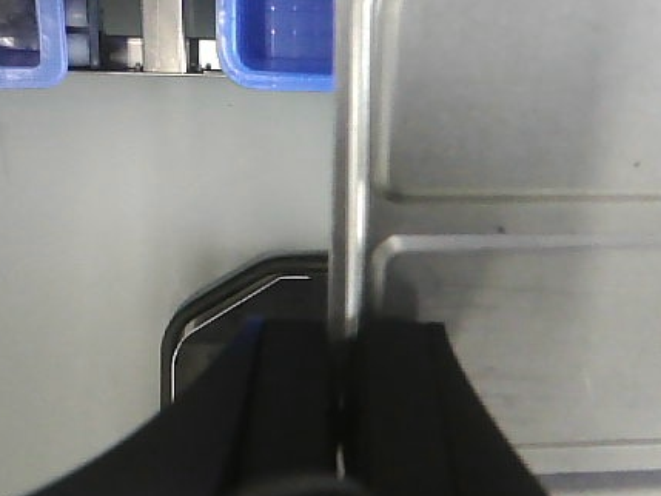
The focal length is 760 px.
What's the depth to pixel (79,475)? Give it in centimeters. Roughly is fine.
8 cm

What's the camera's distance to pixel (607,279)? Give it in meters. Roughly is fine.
0.14 m

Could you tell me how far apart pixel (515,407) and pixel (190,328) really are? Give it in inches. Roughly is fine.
31 in

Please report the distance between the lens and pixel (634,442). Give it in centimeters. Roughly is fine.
15 cm

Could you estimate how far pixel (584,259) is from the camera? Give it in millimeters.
135 mm

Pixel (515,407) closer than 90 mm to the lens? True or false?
false

